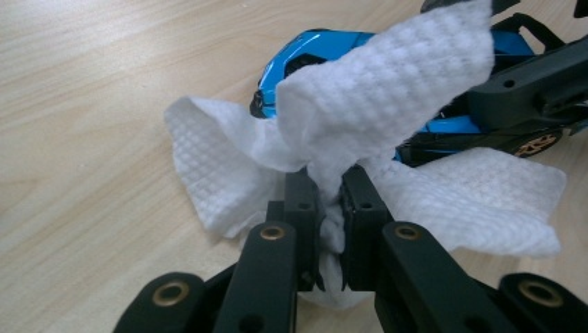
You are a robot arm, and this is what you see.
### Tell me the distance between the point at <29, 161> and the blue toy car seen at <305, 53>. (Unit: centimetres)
Approximately 11.4 centimetres.

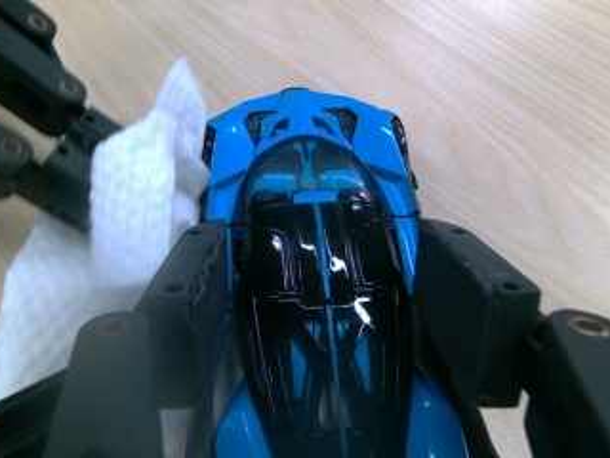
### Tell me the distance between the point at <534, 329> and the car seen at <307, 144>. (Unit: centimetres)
Approximately 8.6 centimetres.

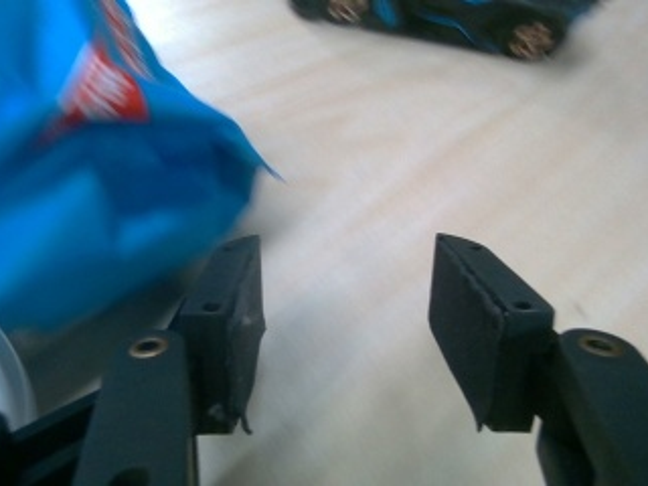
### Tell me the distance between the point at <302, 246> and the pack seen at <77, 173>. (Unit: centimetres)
Approximately 7.2 centimetres.

